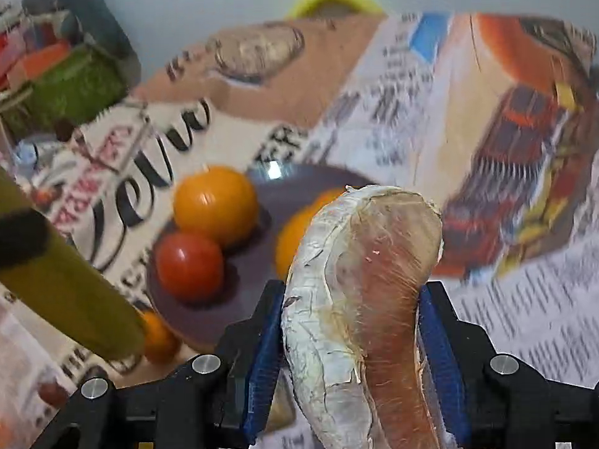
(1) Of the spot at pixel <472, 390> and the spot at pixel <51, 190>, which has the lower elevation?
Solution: The spot at pixel <51, 190>.
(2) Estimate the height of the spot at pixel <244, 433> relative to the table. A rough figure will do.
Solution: 14cm.
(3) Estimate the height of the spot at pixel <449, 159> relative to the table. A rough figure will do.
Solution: 0cm.
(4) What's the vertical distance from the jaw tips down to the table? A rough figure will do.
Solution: 10cm.
